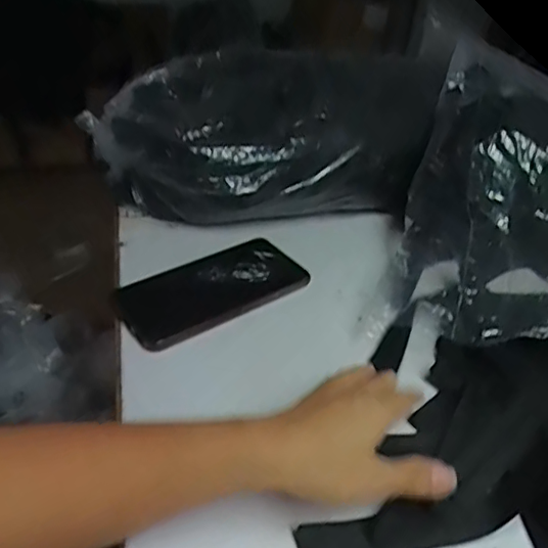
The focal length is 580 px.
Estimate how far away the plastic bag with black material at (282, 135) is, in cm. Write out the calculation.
Opposite edges: (77, 123), (433, 123)
Real size ~ 38.2 cm
Size in the image = 433 - 77 = 356 px
Depth = focal length * real size / size in the image = 580 * 38.2 / 356 = 62.2 cm
